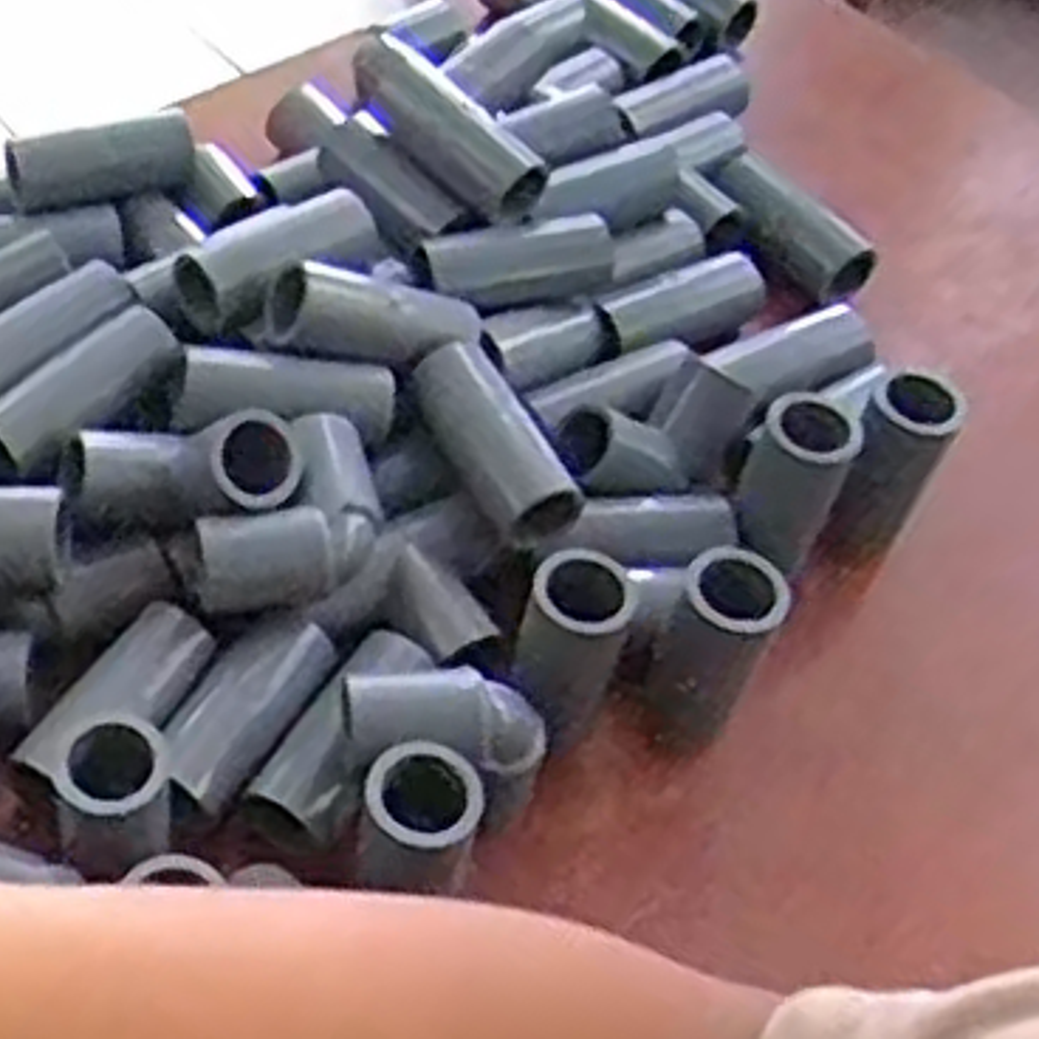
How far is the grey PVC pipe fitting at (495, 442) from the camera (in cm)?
52.0
